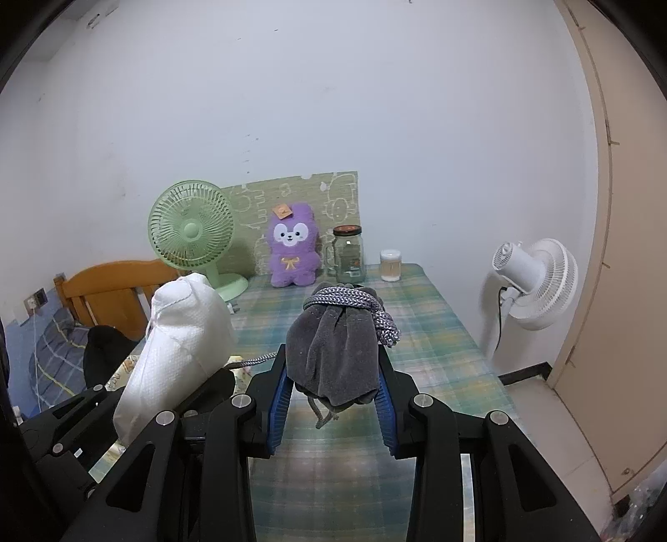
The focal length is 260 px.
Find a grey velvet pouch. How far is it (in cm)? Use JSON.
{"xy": [332, 341], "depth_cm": 10.4}
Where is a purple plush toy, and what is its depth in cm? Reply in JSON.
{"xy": [292, 236], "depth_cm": 64.6}
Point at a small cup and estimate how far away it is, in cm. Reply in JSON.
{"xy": [390, 258], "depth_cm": 63.0}
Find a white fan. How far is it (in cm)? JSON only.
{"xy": [542, 275], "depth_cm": 54.8}
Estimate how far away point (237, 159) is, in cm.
62.7
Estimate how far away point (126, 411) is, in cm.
7.3
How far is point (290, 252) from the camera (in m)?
0.64
